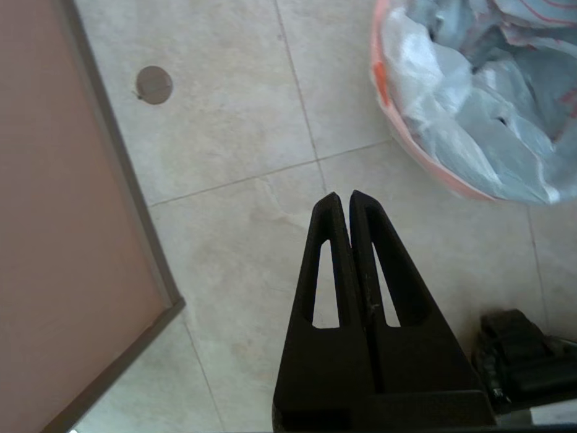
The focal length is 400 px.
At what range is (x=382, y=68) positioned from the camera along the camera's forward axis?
349mm

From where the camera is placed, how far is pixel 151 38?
25.73 inches

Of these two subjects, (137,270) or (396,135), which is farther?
(137,270)

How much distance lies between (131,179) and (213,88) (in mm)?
206

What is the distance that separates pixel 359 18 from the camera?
60.3 cm

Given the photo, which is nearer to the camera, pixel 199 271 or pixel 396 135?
pixel 396 135

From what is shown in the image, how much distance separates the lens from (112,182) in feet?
2.13

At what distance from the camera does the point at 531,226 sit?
0.64 meters

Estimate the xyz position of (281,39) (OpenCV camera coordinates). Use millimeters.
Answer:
(-10, -273, 626)

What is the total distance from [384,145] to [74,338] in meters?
0.50

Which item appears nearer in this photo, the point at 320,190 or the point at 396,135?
the point at 396,135

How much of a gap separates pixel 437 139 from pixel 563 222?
0.44 meters

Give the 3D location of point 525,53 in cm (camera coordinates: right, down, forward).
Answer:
(26.2, -18.0, 42.8)

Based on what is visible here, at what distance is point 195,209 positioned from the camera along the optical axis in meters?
0.69

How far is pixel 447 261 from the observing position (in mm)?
658

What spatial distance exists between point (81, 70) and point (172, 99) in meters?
0.14

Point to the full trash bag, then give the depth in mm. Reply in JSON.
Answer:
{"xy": [523, 107], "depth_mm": 401}

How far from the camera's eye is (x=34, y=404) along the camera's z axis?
0.42 metres
